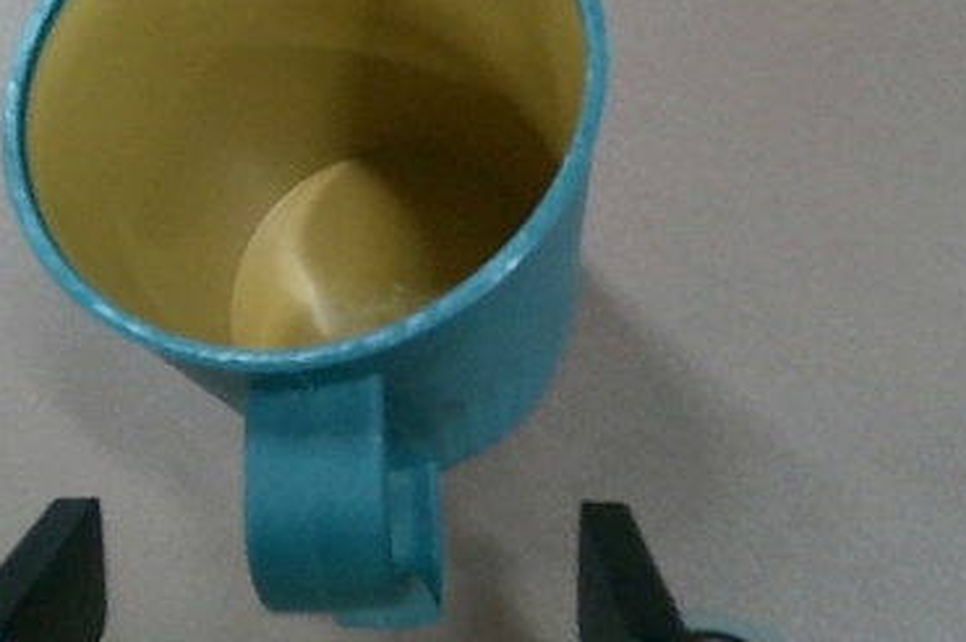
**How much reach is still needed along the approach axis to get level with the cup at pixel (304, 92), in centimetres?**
Along the tool axis, the cup at pixel (304, 92) sits beyond the tool tip by 4.7 centimetres.

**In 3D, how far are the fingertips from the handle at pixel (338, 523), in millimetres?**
The distance separating the handle at pixel (338, 523) from the fingertips is 52 millimetres.

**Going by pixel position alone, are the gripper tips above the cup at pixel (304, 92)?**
No.

